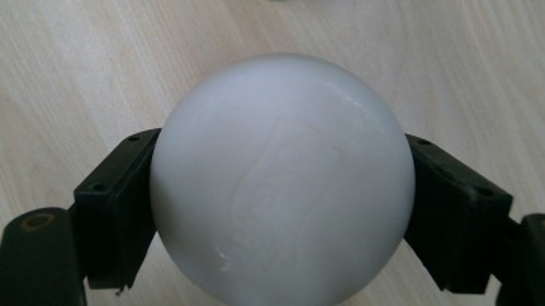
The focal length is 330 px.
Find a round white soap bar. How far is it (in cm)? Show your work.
Location: (282, 174)
Edge pixels: (151, 180), (413, 180)
Size in pixels = 413 - 151 = 262 px
Real size ≈ 5.9 cm
Depth = focal length · real size / size in pixels = 330 · 5.9 / 262 = 7.4 cm
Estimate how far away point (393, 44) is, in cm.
15.2
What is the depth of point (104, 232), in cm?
6.5
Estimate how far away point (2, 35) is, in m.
0.158
